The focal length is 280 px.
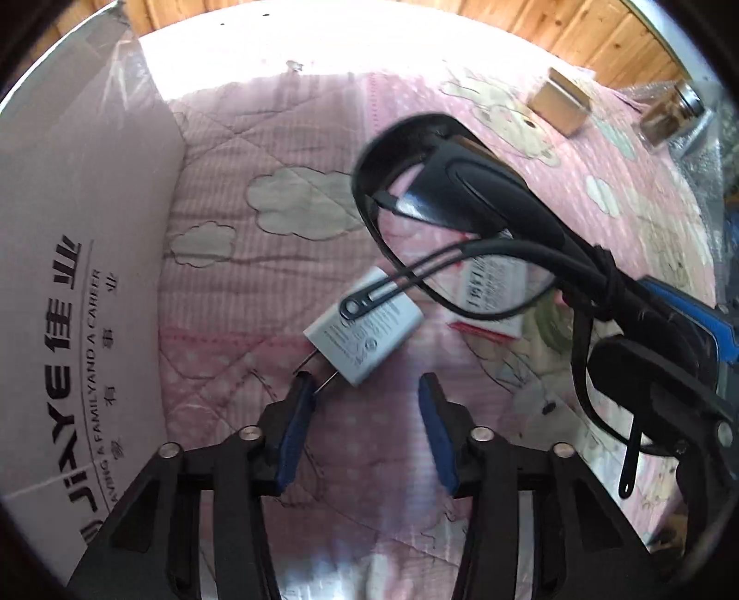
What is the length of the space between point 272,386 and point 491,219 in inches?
4.28

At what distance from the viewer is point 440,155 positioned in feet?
0.215

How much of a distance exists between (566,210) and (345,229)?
0.543ft

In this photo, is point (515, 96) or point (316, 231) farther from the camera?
point (515, 96)

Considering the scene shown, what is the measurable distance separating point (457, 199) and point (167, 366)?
0.142m

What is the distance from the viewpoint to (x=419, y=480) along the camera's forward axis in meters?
0.119

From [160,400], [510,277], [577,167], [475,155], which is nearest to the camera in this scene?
[475,155]

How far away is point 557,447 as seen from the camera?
0.210ft

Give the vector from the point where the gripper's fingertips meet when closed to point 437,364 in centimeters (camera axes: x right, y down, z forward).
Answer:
(3.4, -0.7, 0.1)

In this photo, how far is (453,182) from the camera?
65 millimetres

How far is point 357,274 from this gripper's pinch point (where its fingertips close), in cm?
5.0

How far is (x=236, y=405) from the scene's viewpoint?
0.116 m

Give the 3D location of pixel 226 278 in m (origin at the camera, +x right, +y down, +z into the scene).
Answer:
(-0.068, -0.013, 0.126)

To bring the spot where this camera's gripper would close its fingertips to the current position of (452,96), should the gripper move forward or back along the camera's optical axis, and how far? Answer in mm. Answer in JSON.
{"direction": "forward", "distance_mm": 42}

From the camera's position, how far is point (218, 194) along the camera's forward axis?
0.438 ft

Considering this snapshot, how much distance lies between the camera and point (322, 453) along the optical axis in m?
0.117

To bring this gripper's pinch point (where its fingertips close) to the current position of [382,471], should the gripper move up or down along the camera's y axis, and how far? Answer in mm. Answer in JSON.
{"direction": "down", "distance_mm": 43}

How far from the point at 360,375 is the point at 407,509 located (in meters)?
0.078

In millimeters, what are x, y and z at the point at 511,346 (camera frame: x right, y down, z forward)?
(79, 22, 138)

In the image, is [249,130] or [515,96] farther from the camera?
[515,96]

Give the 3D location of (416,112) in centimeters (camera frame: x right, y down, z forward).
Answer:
(3.5, -13.2, 16.1)

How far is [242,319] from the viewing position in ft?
0.406

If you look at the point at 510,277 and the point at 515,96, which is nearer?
the point at 510,277

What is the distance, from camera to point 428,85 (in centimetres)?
17.1

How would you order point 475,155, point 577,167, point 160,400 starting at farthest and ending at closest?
point 577,167
point 160,400
point 475,155

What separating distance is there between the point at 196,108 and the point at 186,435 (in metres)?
0.214

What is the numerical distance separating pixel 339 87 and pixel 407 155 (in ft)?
0.471
